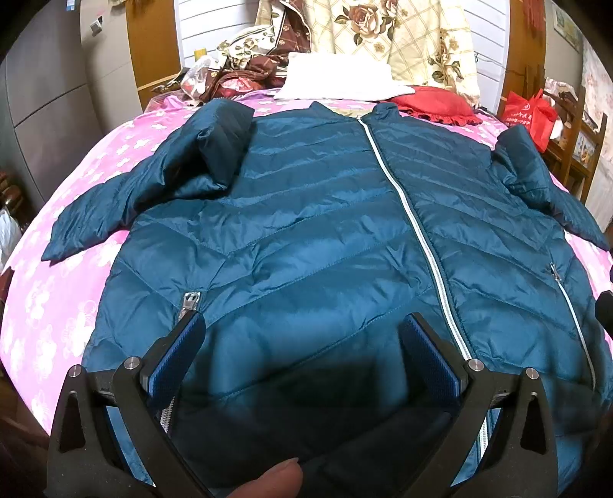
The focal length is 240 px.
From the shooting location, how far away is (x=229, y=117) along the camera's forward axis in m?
0.242

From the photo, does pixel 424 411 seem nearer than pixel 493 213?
Yes

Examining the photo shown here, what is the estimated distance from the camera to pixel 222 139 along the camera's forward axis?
0.669ft

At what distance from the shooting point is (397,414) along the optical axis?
0.092 meters

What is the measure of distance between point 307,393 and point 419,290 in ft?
0.318

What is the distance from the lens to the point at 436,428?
0.081 m

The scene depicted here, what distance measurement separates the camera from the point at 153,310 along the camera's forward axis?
13.8 cm

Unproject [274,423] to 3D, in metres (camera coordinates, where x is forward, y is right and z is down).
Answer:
(0.095, -0.014, 0.086)

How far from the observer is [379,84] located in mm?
580

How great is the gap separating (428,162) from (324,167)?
153mm

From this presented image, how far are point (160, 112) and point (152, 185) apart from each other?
718 millimetres

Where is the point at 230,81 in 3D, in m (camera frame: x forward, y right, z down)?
(0.687, -0.272, -0.633)

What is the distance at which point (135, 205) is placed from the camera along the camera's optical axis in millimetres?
205

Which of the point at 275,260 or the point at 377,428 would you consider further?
the point at 275,260

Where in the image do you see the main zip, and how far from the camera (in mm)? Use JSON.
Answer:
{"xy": [404, 202], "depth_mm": 214}

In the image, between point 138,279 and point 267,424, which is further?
point 138,279

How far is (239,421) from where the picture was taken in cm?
9.5

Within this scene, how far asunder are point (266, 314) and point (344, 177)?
17.4 centimetres
